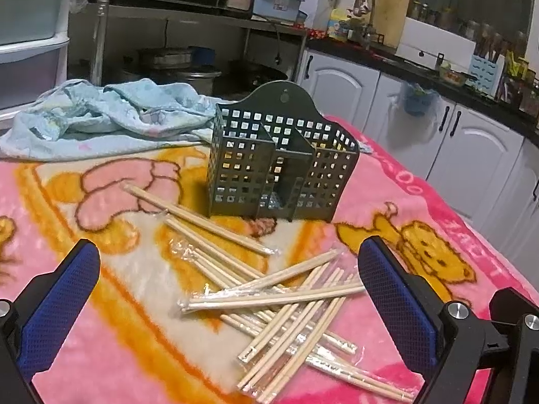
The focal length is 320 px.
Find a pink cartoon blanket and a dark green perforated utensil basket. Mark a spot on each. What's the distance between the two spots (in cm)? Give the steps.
Pink cartoon blanket: at (140, 382), depth ≈ 18.4 cm
Dark green perforated utensil basket: at (280, 161), depth ≈ 38.7 cm
Difference across the image ≈ 20.6 cm
Depth difference = 38.7 - 18.4 = 20.3 cm
Total distance = sqrt(difference across the image^2 + depth difference^2) = sqrt(20.6^2 + 20.3^2) = 28.9 cm
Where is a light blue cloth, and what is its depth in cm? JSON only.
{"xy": [80, 119], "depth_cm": 46.6}
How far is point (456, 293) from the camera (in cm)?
30.2
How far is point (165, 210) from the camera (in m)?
0.376
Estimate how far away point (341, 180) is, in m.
0.387
